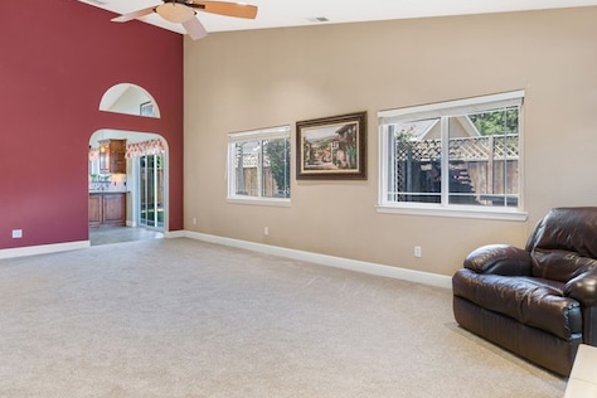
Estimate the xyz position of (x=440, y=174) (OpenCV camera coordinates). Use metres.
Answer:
(1.60, -0.28, 4.64)

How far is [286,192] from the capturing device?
6.33 m

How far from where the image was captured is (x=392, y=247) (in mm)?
4938

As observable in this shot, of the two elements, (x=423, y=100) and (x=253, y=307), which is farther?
(x=423, y=100)

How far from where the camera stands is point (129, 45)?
7018 millimetres

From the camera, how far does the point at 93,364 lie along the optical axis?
259 centimetres

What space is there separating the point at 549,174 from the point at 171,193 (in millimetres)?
6389

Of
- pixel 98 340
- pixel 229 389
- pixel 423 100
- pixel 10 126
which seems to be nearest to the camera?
pixel 229 389

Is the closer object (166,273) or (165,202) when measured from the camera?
(166,273)

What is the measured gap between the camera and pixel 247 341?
3014 mm

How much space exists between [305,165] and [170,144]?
3.42m

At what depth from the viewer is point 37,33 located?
5.87 m

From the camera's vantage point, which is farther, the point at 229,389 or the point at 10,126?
the point at 10,126

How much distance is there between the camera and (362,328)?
11.0 ft

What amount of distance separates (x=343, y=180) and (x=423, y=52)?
1844mm

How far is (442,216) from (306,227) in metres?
2.03

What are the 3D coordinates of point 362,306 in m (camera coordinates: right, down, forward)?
(0.59, 1.02, 3.88)

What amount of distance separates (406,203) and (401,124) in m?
0.97

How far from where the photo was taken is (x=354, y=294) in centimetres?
427

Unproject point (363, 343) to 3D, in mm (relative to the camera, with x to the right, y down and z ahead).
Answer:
(475, 1073, 3056)

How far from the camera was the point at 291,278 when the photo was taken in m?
4.87

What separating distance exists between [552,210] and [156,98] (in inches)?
264

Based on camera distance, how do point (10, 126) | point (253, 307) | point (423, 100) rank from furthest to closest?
point (10, 126)
point (423, 100)
point (253, 307)
